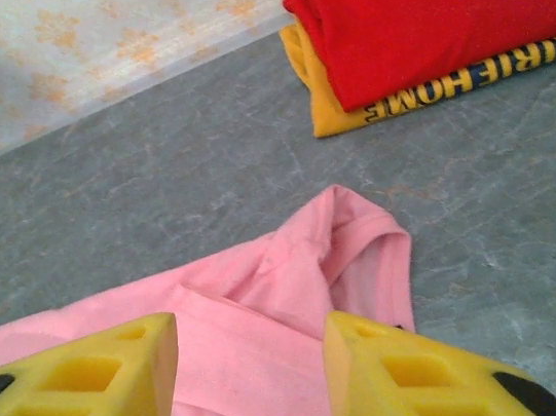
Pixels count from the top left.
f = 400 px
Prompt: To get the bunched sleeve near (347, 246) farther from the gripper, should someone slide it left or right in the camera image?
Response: right

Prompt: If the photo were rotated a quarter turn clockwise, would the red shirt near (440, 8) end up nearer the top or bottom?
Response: bottom

